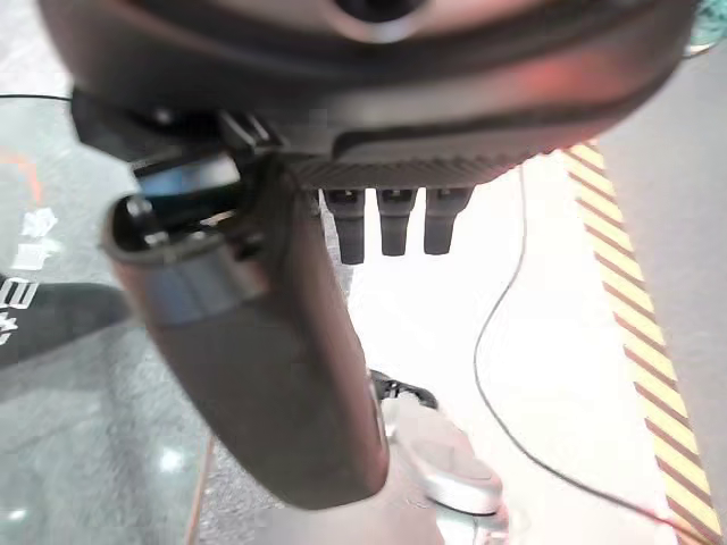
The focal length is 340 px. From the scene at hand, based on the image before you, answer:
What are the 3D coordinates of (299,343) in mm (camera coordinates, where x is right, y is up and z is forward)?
(-11, -11, 62)

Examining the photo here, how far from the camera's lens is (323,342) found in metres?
0.067

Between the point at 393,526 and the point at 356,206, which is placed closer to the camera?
the point at 356,206

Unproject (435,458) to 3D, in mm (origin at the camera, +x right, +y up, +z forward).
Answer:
(59, -137, 263)

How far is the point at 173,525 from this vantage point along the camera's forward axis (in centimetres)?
17.7

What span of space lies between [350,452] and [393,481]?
18.5 cm

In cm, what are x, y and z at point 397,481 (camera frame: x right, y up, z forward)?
(2.6, -13.9, 23.6)

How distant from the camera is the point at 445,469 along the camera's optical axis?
0.251 meters

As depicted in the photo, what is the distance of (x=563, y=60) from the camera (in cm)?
4.5

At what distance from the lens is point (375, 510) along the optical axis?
8.79 inches

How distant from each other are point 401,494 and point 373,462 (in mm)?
173

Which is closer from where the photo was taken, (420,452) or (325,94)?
(325,94)

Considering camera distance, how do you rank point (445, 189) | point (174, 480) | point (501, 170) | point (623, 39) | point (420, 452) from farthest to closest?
1. point (420, 452)
2. point (174, 480)
3. point (445, 189)
4. point (501, 170)
5. point (623, 39)

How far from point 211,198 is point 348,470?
0.225ft

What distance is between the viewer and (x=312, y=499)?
0.084m

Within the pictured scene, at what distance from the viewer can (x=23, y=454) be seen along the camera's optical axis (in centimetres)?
20.1

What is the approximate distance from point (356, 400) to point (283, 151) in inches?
2.19

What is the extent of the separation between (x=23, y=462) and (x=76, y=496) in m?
0.045

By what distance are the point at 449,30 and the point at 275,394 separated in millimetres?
63

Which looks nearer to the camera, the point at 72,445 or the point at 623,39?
the point at 623,39

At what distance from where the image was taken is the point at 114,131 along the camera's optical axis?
52 mm

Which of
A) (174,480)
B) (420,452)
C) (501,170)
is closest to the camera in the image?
(501,170)

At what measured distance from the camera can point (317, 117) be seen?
5.1 cm
